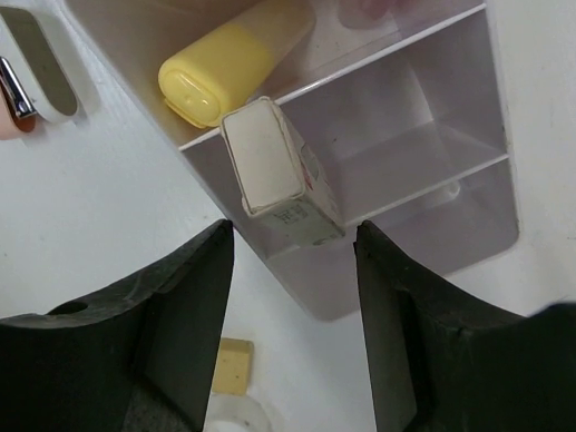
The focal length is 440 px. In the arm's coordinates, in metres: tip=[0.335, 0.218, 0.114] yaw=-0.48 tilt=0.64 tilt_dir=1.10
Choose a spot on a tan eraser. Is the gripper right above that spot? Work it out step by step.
Tan eraser: at (232, 373)
Where the gripper would land: (293, 228)
Error right in the picture: about -0.044 m
Error up in the picture: about -0.129 m
Picture right, in the arm's axes = (cos(yaw), sin(yaw)) = (cos(-0.48), sin(-0.48)) = (0.887, -0.462)
Picture up, in the arm's axes = (-sin(yaw), cos(yaw)) = (0.462, 0.887)
Move = error right * picture right + error up * picture up = -0.044 * (0.887, -0.462) + (-0.129) * (0.462, 0.887) = (-0.099, -0.094) m
New position = tip + move = (0.335, 0.218) + (-0.099, -0.094) = (0.236, 0.124) m
Distance to move = sqrt((-0.099)^2 + (-0.094)^2) = 0.137 m
Lined up (within 0.02 m)? 0.137 >= 0.02, so no
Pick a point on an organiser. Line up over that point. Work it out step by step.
Organiser: at (393, 102)
Where the gripper would land: (293, 228)
Error right in the picture: about 0.048 m
Error up in the picture: about 0.035 m
Picture right, in the arm's axes = (cos(yaw), sin(yaw)) = (cos(-0.48), sin(-0.48)) = (0.887, -0.462)
Picture up, in the arm's axes = (-sin(yaw), cos(yaw)) = (0.462, 0.887)
Move = error right * picture right + error up * picture up = 0.048 * (0.887, -0.462) + 0.035 * (0.462, 0.887) = (0.059, 0.009) m
New position = tip + move = (0.335, 0.218) + (0.059, 0.009) = (0.394, 0.227) m
Distance to move = sqrt(0.059^2 + 0.009^2) = 0.060 m
Already lined up (within 0.02 m)? 0.060 >= 0.02, so no
